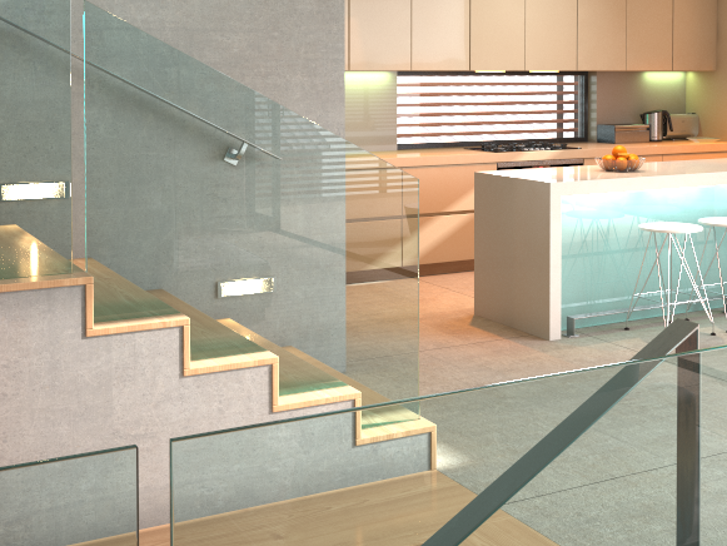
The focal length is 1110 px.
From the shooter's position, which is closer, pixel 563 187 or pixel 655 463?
pixel 655 463

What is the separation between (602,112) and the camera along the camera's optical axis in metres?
9.60

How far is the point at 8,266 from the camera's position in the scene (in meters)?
3.65

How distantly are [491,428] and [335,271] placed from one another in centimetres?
224

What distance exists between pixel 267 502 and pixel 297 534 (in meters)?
0.08

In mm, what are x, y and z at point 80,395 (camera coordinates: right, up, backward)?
(-912, -384, -3740)

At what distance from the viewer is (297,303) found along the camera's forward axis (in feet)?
13.6

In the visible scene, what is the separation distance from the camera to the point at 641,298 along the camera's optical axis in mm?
6842

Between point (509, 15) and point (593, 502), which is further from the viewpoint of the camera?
point (509, 15)

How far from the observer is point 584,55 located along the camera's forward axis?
29.4 feet

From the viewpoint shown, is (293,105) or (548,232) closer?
(293,105)

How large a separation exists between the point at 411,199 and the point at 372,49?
4.02m

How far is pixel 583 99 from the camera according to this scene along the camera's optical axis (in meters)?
9.65

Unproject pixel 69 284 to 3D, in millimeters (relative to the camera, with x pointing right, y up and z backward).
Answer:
(-941, -31, -3656)

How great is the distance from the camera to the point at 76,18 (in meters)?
4.89

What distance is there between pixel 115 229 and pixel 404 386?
1.30 metres

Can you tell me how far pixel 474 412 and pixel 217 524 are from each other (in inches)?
18.7

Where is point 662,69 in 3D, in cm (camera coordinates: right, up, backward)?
(260, 174, -934)

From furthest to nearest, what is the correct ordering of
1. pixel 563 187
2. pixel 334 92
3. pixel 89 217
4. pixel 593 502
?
pixel 563 187, pixel 334 92, pixel 89 217, pixel 593 502

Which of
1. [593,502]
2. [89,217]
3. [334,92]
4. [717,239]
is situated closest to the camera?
[593,502]

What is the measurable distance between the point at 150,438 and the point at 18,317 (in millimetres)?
618

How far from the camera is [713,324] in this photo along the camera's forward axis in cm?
643

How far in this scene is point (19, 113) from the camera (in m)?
3.58
